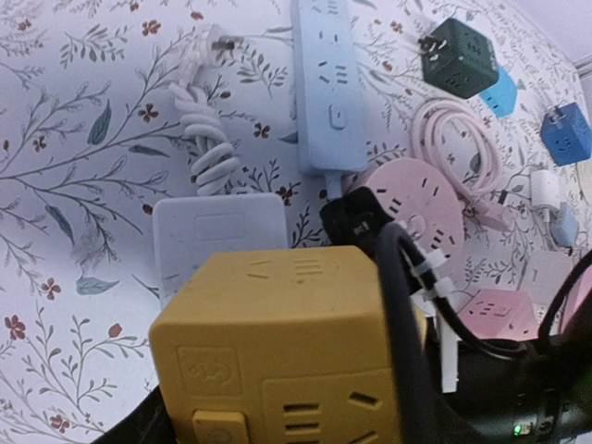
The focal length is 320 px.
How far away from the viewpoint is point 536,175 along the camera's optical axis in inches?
11.70

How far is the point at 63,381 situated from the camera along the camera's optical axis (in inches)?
6.29

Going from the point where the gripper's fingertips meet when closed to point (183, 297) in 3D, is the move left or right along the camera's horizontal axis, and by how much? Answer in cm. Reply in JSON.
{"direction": "left", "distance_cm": 2.6}

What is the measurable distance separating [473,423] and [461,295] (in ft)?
0.59

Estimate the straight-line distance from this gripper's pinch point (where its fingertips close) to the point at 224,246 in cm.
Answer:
9.7

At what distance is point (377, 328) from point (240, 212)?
13.4cm

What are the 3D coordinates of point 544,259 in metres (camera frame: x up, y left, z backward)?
(-0.046, -0.277, -0.270)

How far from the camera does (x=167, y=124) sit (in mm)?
202

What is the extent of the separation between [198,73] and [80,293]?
177 mm

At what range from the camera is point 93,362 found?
0.17m

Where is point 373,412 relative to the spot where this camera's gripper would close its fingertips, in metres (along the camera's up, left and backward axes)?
(0.010, -0.017, 0.035)

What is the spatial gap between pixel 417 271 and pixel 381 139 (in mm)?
163

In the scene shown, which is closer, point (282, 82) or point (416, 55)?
point (282, 82)

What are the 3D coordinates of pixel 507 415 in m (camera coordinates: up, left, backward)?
(-0.083, -0.090, -0.093)

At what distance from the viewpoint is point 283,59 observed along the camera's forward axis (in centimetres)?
23.2

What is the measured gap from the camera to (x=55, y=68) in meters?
0.18

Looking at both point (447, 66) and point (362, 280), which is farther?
point (447, 66)

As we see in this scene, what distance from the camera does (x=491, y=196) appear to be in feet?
0.93

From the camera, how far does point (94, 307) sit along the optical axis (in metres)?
0.17

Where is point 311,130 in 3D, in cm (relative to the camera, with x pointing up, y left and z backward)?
(5.7, -1.2, -20.0)

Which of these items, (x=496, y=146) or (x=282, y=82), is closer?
(x=282, y=82)

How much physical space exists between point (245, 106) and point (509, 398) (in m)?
0.24

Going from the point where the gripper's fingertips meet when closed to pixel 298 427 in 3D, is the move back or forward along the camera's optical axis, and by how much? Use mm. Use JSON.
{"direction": "back", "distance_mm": 36}

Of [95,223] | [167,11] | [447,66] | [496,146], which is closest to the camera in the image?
[95,223]

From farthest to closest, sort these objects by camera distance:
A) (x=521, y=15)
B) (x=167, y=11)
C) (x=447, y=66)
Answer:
(x=521, y=15) > (x=447, y=66) > (x=167, y=11)

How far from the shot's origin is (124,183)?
7.45 inches

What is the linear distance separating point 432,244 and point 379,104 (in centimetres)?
12.6
